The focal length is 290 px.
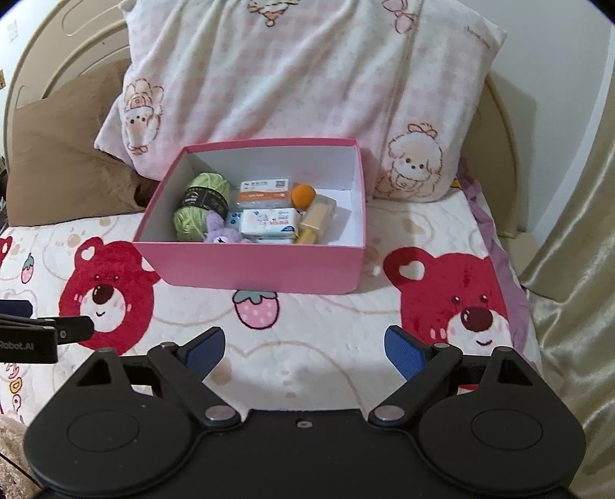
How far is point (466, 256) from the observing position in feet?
1.266

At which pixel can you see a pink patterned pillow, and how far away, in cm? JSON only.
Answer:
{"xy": [300, 84], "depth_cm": 36.9}

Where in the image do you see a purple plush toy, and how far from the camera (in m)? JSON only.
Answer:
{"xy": [220, 233], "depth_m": 0.377}

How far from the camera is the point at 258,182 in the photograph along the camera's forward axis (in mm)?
457

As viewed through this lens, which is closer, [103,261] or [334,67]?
[334,67]

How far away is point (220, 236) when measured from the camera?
375 millimetres

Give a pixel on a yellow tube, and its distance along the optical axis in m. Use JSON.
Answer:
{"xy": [316, 222], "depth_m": 0.405}

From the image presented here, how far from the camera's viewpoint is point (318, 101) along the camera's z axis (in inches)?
15.15

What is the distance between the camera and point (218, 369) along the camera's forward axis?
0.326m

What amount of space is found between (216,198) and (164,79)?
230mm

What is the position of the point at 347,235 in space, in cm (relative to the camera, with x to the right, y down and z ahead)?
(6.4, -4.6, 43.1)

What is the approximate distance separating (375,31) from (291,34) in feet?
0.400

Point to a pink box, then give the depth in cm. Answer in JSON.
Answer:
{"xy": [254, 269], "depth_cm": 33.6}

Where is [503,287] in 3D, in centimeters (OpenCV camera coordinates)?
(29.6, 3.2, 35.2)

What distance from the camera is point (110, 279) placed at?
0.404 m

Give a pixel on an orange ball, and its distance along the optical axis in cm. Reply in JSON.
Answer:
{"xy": [303, 195], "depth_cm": 43.4}

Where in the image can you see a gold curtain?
(576, 269)

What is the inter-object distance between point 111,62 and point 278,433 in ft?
2.332

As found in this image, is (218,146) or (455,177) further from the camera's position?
(455,177)

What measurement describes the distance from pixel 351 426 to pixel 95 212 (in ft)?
2.071

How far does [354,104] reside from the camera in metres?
0.374

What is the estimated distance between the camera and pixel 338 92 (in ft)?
1.213
